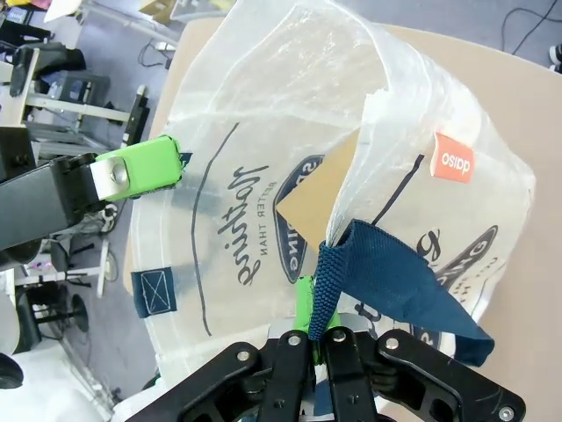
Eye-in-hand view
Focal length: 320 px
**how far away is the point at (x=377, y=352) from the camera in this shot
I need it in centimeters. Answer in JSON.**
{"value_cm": 9.5}

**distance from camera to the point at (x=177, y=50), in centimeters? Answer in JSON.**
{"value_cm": 56.5}

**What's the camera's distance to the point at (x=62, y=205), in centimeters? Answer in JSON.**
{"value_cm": 10.3}

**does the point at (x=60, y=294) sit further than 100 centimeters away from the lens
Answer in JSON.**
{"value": true}

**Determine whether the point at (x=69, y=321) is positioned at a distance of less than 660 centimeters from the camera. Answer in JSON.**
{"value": true}

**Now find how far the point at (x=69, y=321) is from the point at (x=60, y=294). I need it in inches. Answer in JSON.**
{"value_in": 13.7}

